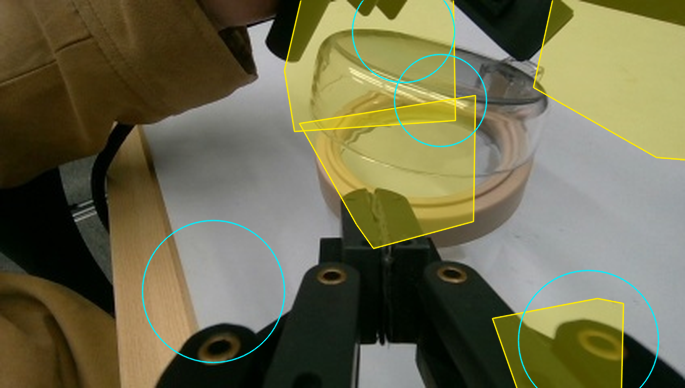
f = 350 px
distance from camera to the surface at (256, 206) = 9.6 in
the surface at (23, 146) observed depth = 9.3 in
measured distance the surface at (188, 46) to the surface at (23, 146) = 5.5 in
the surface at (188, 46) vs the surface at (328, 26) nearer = The surface at (188, 46)
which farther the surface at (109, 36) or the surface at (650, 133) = The surface at (650, 133)
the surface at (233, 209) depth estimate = 9.7 in
